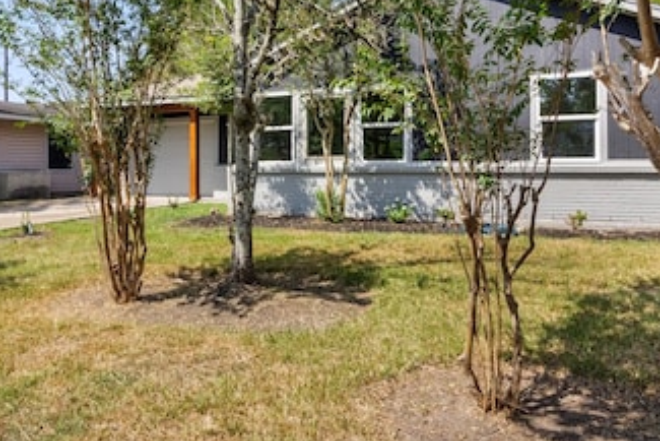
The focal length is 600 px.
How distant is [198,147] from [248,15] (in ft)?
38.8

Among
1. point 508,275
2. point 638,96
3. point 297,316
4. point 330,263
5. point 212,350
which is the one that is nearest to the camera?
point 638,96

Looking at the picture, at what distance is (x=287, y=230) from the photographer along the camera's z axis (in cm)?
1094

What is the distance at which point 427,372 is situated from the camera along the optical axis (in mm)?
4310

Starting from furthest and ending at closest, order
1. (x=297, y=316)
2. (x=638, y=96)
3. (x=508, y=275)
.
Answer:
(x=297, y=316)
(x=508, y=275)
(x=638, y=96)

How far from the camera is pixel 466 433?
3470 mm

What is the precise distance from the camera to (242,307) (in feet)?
19.5

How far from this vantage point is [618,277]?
23.3 feet

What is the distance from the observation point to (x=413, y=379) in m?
4.21

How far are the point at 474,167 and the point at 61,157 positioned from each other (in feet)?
67.8

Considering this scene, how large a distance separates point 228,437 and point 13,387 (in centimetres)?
168

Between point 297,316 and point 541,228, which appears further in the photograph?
point 541,228

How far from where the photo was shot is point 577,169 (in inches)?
407

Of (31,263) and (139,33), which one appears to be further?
(31,263)

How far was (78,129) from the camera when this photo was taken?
5.55m

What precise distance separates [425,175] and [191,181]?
8672 mm

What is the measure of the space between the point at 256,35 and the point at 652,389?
519 cm

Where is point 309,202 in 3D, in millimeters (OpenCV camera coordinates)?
(-428, -405, 12380)

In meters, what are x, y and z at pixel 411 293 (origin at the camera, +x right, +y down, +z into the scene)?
(0.85, 0.75, 6.44)

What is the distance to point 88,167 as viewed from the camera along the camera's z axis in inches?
242

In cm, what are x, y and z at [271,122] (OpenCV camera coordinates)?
(-127, -211, 1275)

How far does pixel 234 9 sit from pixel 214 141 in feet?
37.0

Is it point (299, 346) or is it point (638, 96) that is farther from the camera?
point (299, 346)
